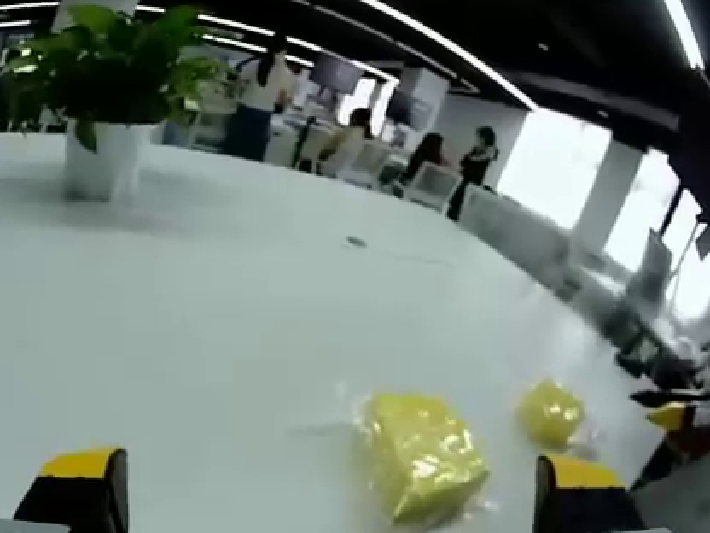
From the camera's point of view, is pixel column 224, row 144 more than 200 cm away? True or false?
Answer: True.
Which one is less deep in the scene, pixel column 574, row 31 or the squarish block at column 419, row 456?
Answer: The squarish block at column 419, row 456.
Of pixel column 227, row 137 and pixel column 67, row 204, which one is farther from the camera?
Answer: Pixel column 227, row 137.
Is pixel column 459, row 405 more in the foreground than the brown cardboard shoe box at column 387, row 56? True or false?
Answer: No brown cardboard shoe box in view.
